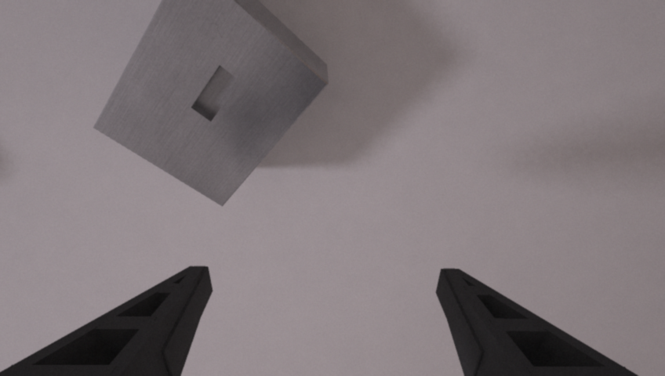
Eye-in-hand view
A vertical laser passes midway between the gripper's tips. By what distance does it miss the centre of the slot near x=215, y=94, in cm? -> about 5.7 cm
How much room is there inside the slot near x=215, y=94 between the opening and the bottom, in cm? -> about 0.4 cm
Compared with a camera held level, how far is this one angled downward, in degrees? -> about 58 deg
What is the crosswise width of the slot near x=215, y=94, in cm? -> about 0.8 cm
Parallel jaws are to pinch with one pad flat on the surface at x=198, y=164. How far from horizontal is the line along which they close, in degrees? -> about 90 deg
